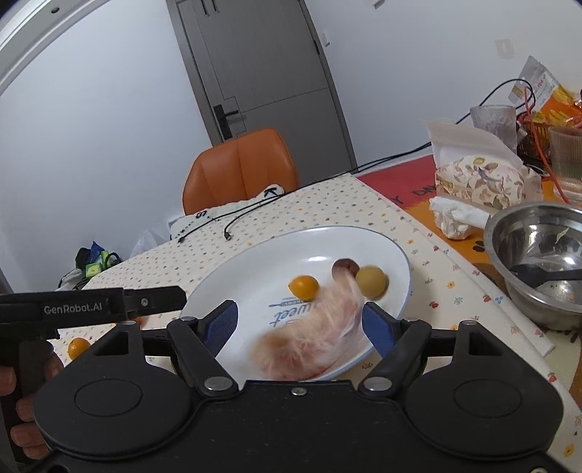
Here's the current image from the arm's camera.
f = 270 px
**How far is the brown fruit @ x=370, y=278 from where the picture was taken?**
The estimated depth of the brown fruit @ x=370, y=278 from the camera is 21.5cm.

**How broad is the brown fruit @ x=370, y=278?**
To fit around the brown fruit @ x=370, y=278, the fingers should spread 2.4cm.

**i need the depth for the plate @ x=255, y=278**
The depth of the plate @ x=255, y=278 is 29.6cm.

